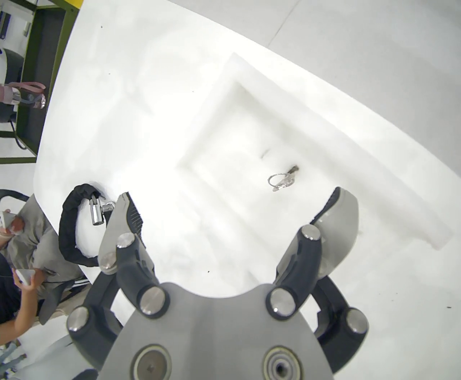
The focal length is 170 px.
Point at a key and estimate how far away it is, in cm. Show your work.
Location: (282, 179)
Opposite edges: (269, 185), (295, 174)
Size in pixels = √((295 - 269)² + (185 - 174)²) = 28 px
Actual size ≈ 3.0 cm
Distance = focal length · actual size / size in pixels = 170 · 3.0 / 28 = 18.2 cm
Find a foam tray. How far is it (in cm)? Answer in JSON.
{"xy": [331, 141], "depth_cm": 16.2}
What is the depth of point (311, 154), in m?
0.176
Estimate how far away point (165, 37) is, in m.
0.241
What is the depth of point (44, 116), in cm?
76.5
